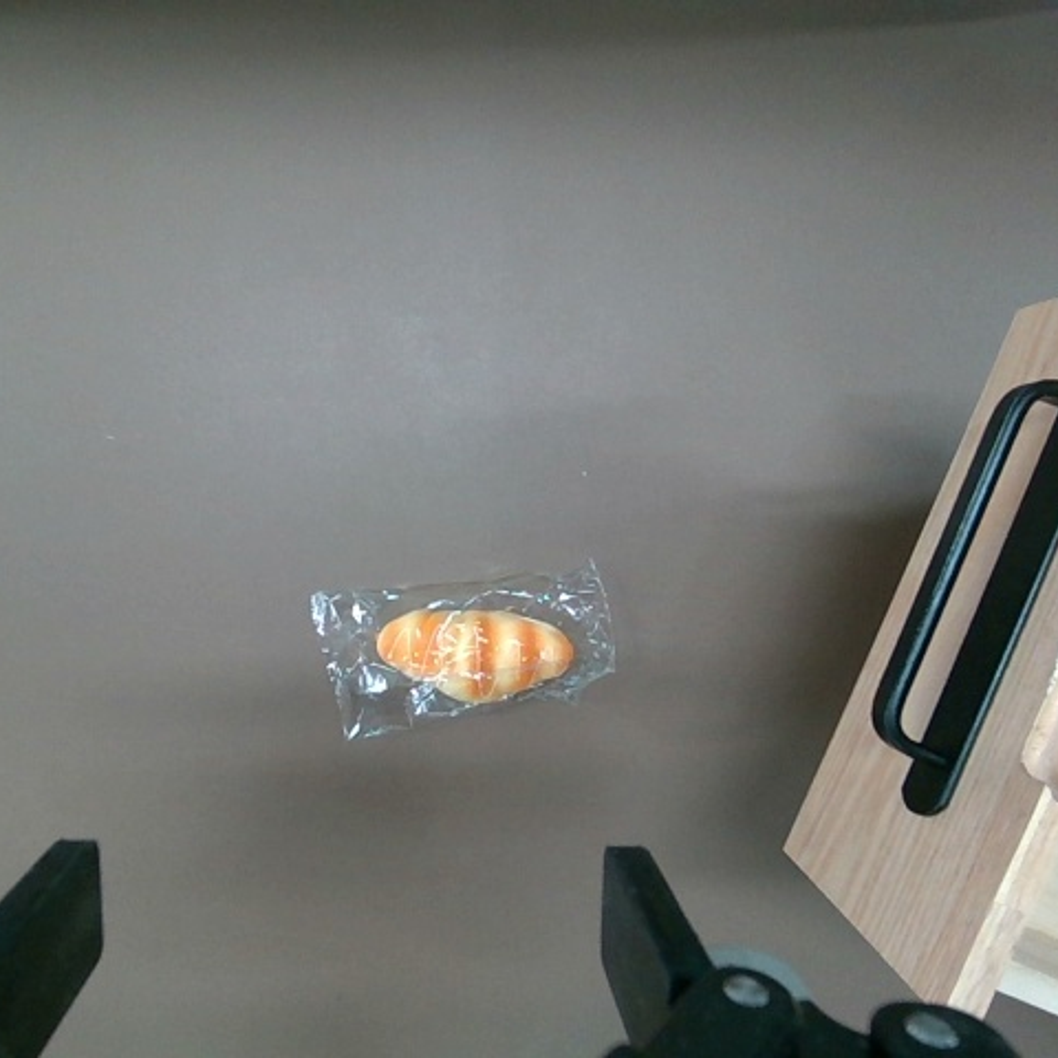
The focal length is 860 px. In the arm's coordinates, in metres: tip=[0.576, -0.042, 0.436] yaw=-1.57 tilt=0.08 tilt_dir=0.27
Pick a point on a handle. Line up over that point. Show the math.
Handle: at (948, 563)
Where the gripper would land: (402, 562)
Offset right in the image: about 0.231 m
Offset up in the image: about 0.026 m
Image right, in the arm's axes = (cos(yaw), sin(yaw)) = (cos(-1.57), sin(-1.57)) = (0.001, -1.000)
Image up, in the arm's axes = (-sin(yaw), cos(yaw)) = (1.000, 0.001)
Move = offset right * image right + offset up * image up = 0.231 * (0.001, -1.000) + 0.026 * (1.000, 0.001) = (0.026, -0.231) m
Goal = tip + move = (0.576, -0.042) + (0.026, -0.231) = (0.602, -0.273) m
Distance to move = sqrt(0.026^2 + (-0.231)^2) = 0.232 m
Lined up before the move (within 0.02 m)? 0.232 >= 0.02, so no
